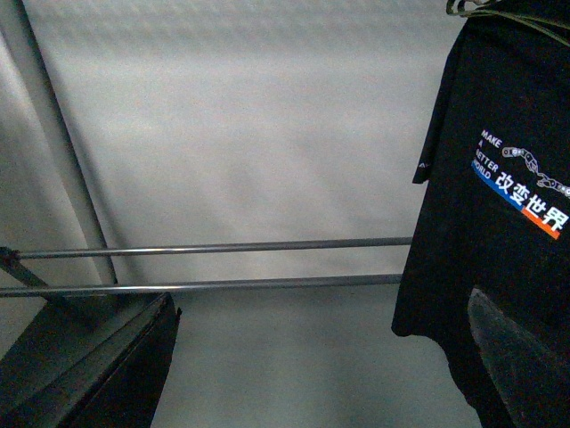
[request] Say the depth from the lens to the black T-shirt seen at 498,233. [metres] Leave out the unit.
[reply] 0.619
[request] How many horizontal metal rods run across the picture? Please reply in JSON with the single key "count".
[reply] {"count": 2}
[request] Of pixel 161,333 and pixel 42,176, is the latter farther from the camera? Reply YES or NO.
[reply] YES.
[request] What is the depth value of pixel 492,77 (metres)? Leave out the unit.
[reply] 0.575
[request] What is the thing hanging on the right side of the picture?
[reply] It's a black garment, apparently a T-shirt, with printed lettering on it.
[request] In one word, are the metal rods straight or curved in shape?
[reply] Straight
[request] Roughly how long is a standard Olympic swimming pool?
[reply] An Olympic swimming pool is 50 metres long.
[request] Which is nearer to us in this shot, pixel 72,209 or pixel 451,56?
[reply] pixel 451,56
